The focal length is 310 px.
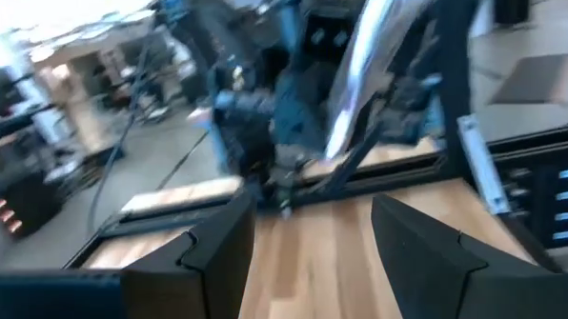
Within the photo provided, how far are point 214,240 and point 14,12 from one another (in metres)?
4.926

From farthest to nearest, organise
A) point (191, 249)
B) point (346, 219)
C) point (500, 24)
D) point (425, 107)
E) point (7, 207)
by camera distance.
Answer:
point (500, 24) > point (7, 207) > point (346, 219) > point (425, 107) > point (191, 249)

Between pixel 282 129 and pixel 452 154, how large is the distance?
369 mm

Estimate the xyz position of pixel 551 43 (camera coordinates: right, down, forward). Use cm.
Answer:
(298.1, -129.7, 334.0)

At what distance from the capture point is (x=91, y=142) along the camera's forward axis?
399.8 cm

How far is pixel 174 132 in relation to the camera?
14.165 ft

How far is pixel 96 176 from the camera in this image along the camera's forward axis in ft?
11.378

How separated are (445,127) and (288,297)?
34.8 cm

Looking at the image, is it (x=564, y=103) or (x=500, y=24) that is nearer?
(x=564, y=103)

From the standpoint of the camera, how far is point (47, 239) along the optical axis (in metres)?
2.457

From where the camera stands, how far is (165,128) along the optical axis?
475.1 cm

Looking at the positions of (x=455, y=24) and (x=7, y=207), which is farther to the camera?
(x=7, y=207)

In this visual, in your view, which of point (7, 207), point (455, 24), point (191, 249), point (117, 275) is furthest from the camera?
point (7, 207)

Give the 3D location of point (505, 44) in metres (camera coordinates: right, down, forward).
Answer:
(2.774, -1.445, 3.761)

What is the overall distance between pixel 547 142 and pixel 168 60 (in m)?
4.788

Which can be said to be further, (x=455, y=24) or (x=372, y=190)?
(x=372, y=190)

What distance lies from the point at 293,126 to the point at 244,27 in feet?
0.780

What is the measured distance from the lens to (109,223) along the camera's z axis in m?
0.685

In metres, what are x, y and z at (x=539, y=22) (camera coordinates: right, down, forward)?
(3.516, -1.887, 4.118)

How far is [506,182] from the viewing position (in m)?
0.510

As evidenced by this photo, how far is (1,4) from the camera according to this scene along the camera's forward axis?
3467 millimetres

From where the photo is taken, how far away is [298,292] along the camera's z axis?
40.3 cm

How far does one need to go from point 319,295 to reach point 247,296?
0.102 m
